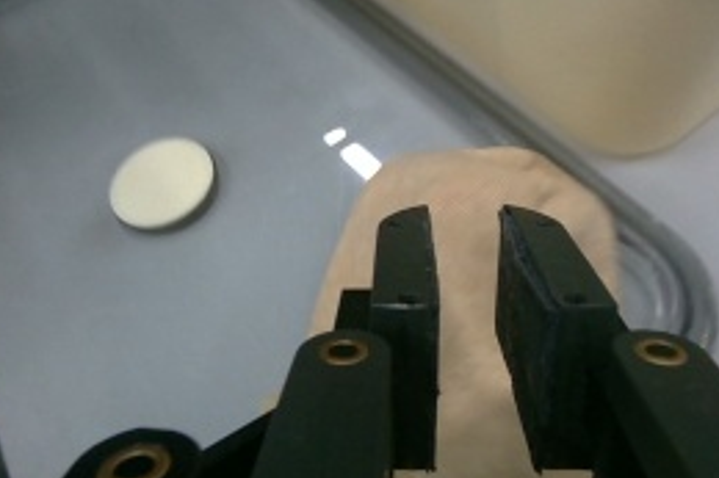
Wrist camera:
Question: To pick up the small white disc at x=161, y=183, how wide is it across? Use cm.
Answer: Somewhere near 4 cm.

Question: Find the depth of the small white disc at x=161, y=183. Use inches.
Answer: Around 8 in.

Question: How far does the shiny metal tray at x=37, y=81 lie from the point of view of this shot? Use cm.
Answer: Close to 24 cm.

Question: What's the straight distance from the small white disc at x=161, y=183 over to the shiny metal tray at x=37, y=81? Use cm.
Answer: Close to 9 cm.

